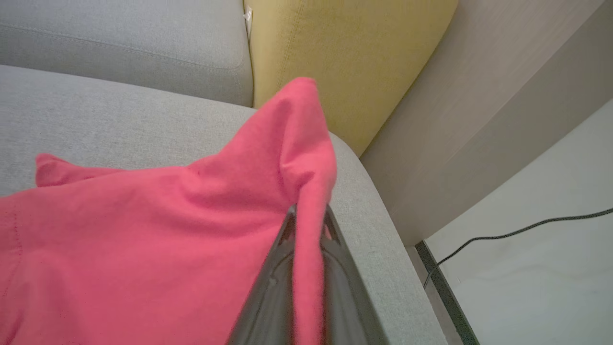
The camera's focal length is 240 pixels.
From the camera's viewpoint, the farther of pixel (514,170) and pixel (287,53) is pixel (514,170).
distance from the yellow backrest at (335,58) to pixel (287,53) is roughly 88 millimeters
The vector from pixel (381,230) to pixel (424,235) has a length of 486 millimeters.
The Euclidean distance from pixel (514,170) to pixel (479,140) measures 199 millimeters.
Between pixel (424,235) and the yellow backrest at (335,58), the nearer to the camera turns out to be the yellow backrest at (335,58).
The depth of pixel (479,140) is 416 millimeters.
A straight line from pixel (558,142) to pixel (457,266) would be 368 millimeters long.
